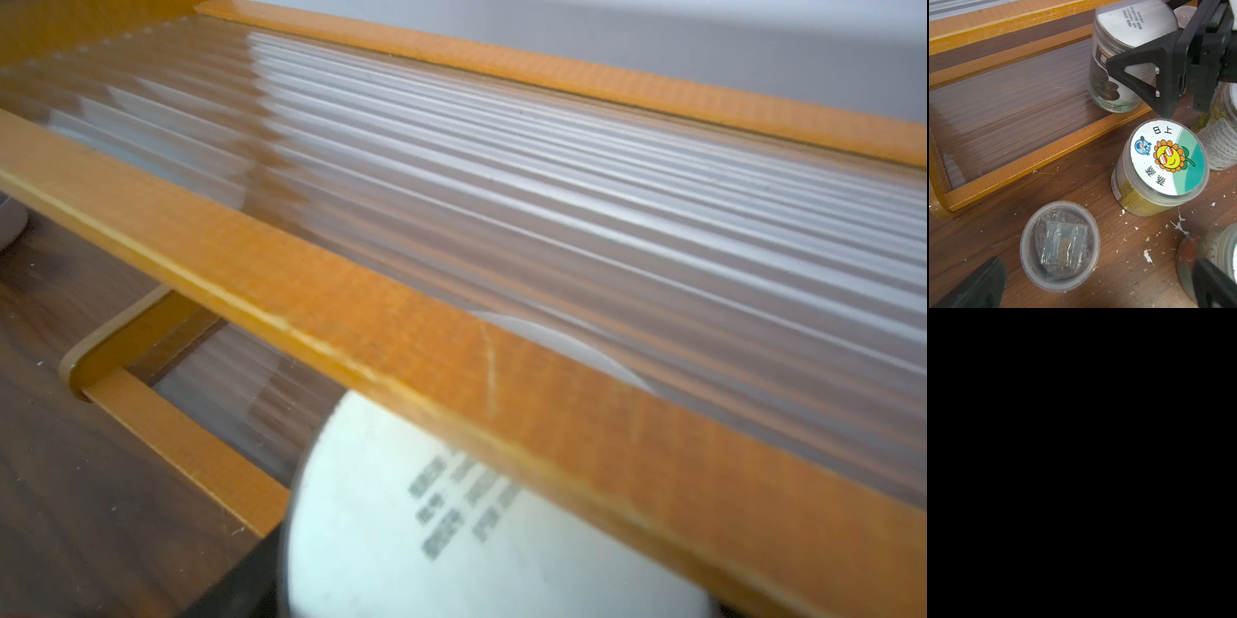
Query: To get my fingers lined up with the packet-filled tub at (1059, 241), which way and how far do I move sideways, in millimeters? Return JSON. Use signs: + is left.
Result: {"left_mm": 32}
